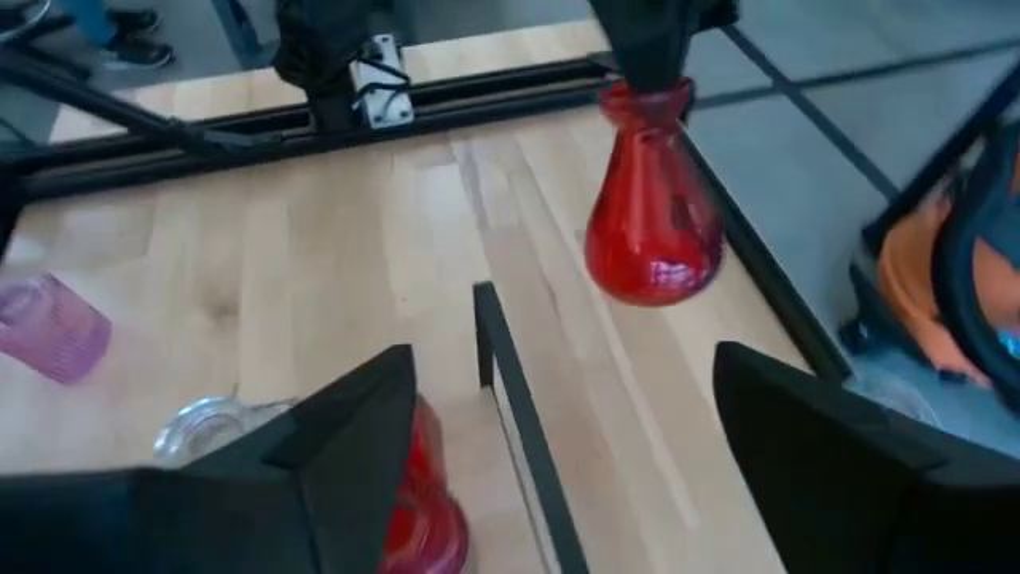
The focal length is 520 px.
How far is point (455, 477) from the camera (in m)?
0.353
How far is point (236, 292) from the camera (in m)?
0.497
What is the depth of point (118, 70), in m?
2.151
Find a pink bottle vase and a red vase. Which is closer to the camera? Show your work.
Pink bottle vase: pixel (54, 329), depth ~ 41.7 cm
Red vase: pixel (654, 239), depth ~ 24.0 cm
Comparison: 24.0 < 41.7
Closer: red vase
